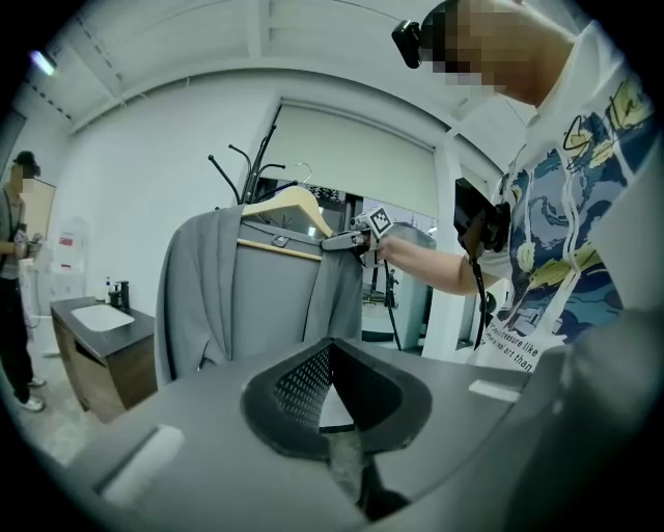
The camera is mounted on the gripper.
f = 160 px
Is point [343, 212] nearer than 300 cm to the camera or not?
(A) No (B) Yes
(B)
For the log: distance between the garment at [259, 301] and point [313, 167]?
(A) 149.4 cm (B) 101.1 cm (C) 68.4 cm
(B)
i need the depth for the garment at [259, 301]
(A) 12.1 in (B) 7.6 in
(A)
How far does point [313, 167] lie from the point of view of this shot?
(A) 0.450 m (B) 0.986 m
(B)
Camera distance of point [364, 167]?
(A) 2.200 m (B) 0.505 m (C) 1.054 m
(C)
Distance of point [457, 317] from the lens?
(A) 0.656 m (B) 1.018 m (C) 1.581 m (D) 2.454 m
(B)
